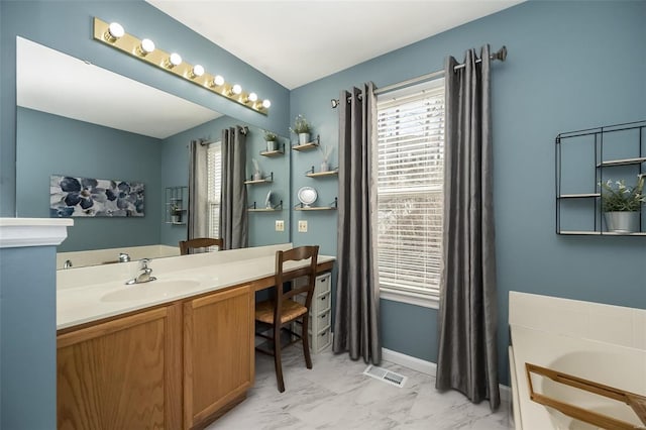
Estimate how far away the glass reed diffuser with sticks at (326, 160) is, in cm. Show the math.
Opposite edges: (327, 145), (325, 172)
Real span ≈ 24.8 cm
Span in pixels = √((327 - 325)² + (172 - 145)²) = 27 px
Focal length ≈ 260 px
Distance = focal length · real span / span in pixels = 260 · 24.8 / 27 = 238.8 cm
